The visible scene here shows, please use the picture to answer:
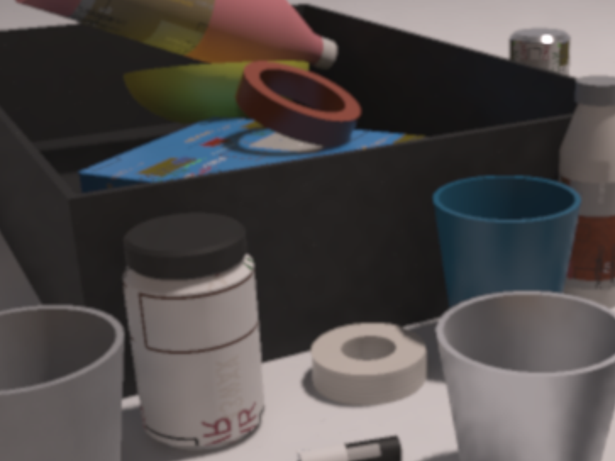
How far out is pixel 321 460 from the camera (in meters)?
0.49

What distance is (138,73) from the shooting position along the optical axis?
3.131 feet

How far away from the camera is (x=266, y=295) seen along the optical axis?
60.1 cm

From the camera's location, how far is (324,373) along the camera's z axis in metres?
0.56

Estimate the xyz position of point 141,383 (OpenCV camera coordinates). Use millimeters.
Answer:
(-83, 78, 523)

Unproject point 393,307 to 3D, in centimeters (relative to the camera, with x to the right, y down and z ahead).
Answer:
(5.4, 4.9, 64.1)

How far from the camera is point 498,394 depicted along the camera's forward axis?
419mm

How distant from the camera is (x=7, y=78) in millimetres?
1091

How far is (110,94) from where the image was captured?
3.734 feet

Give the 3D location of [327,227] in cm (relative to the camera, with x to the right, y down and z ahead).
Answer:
(1.2, -0.1, 60.4)

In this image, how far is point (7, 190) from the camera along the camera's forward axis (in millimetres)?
759

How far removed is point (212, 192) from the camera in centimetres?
56.8
